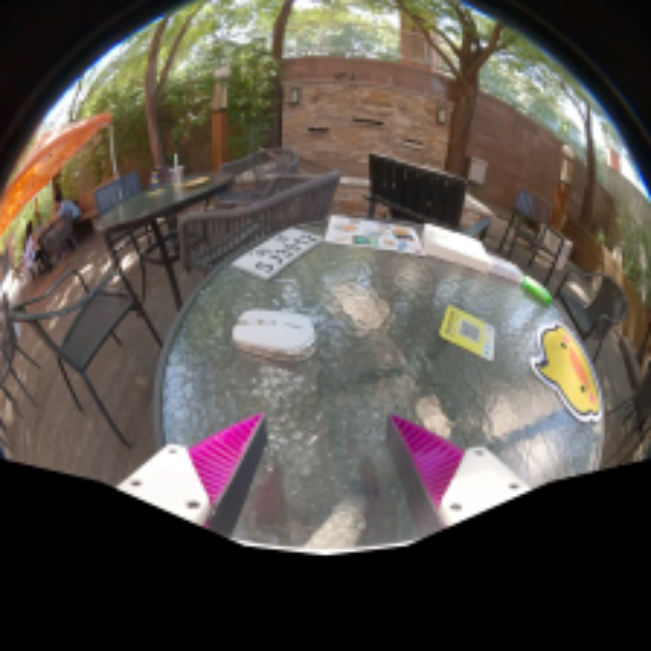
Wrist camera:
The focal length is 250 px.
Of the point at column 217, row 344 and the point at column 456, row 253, the point at column 217, row 344 is lower.
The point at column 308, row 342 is 19 millimeters above the table.
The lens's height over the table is 225 millimeters.
